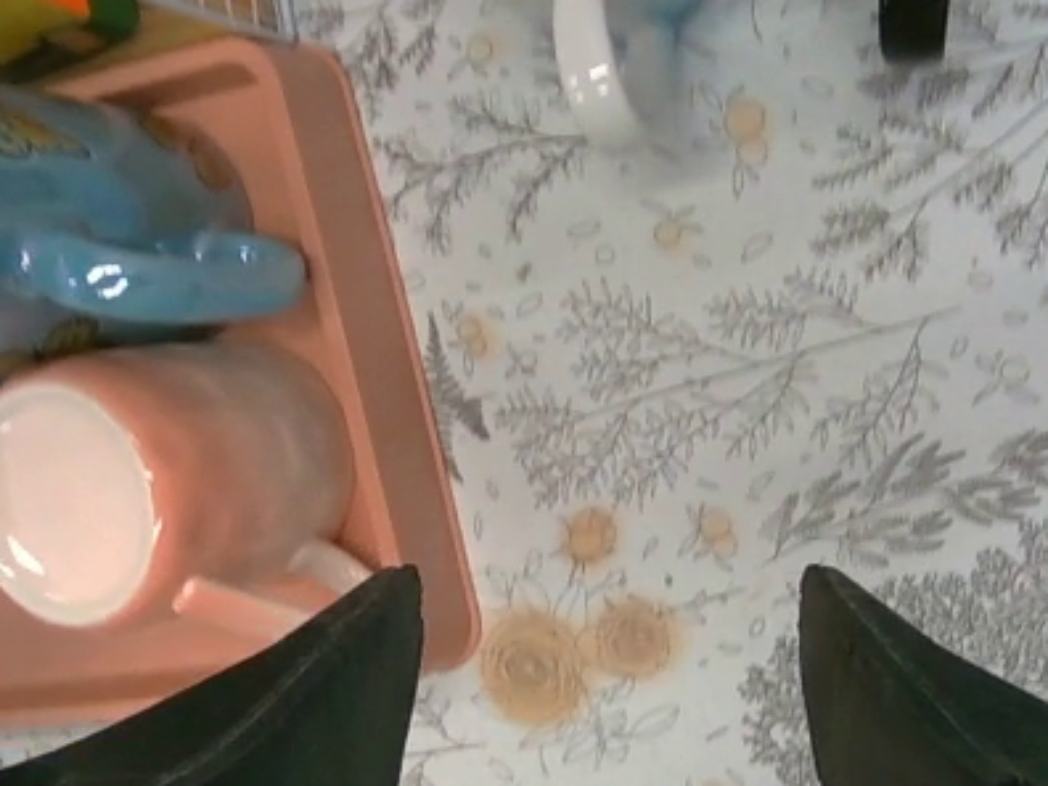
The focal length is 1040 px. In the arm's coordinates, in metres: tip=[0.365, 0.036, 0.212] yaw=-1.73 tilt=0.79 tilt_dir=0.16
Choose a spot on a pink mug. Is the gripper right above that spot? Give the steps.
Pink mug: pixel (144, 482)
Spot straight below the gripper: (802, 437)
Error right in the picture ≈ -0.166 m
Error up in the picture ≈ -0.006 m
Picture right, in the arm's axes = (cos(yaw), sin(yaw)) = (cos(-1.73), sin(-1.73)) = (-0.159, -0.987)
Picture up, in the arm's axes = (-sin(yaw), cos(yaw)) = (0.987, -0.159)
Move = error right × picture right + error up × picture up = -0.166 × (-0.159, -0.987) + (-0.006) × (0.987, -0.159) = (0.020, 0.165) m
Target = tip + move = (0.365, 0.036) + (0.020, 0.165) = (0.385, 0.201) m
Distance to move = √(0.020² + 0.165²) = 0.166 m
Lined up (within 0.02 m)? 0.166 ≥ 0.02, so no
